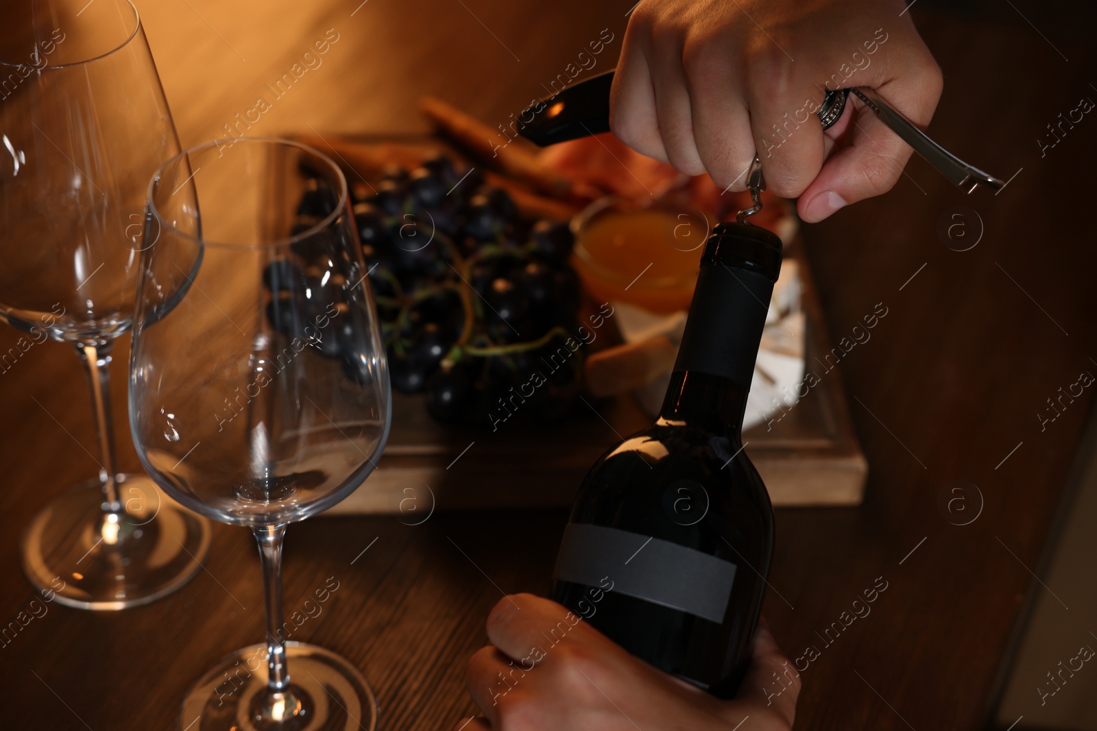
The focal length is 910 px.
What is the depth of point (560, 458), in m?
0.664
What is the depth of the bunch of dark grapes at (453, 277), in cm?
73.9
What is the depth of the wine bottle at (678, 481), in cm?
44.7
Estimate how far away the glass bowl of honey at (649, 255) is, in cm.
82.8
